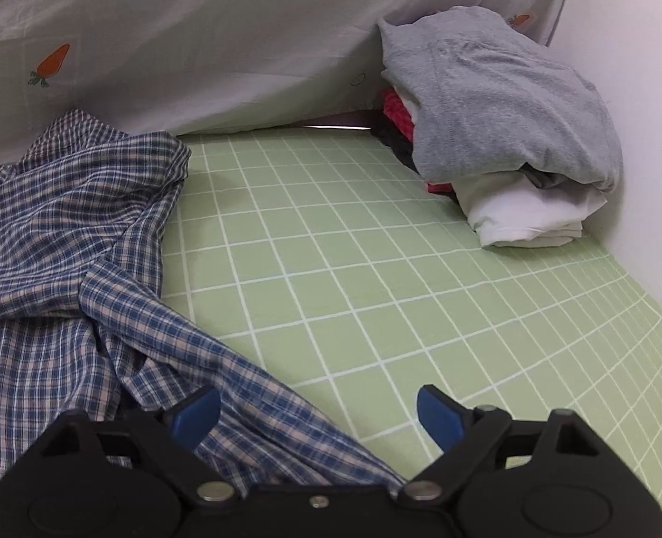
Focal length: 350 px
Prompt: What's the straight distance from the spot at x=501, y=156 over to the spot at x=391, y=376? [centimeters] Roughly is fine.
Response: 23 cm

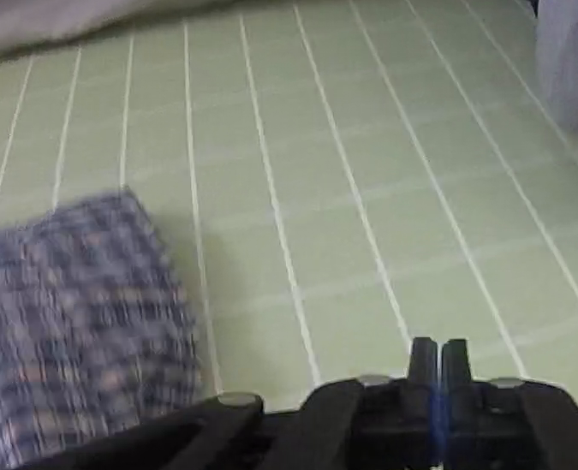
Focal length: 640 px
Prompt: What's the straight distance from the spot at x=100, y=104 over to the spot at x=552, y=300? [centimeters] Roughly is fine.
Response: 27 cm

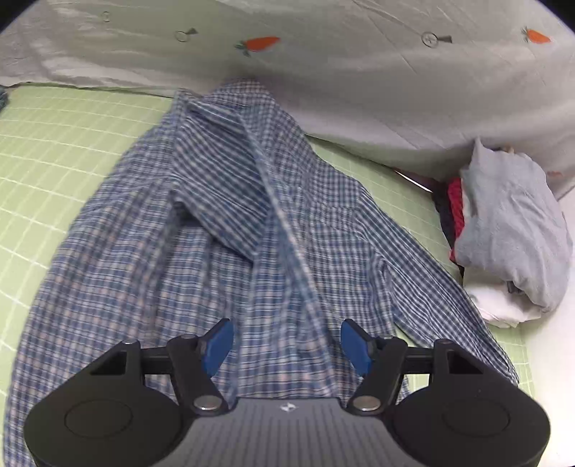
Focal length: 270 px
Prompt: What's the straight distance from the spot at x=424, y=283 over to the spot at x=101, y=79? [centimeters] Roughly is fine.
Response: 71 cm

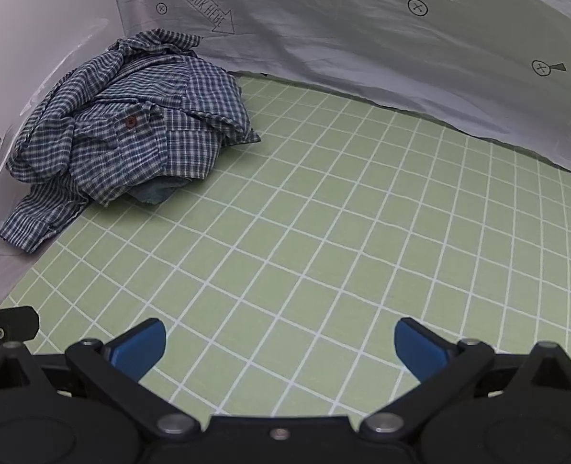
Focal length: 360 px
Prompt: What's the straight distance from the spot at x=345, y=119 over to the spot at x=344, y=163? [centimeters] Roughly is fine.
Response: 10 cm

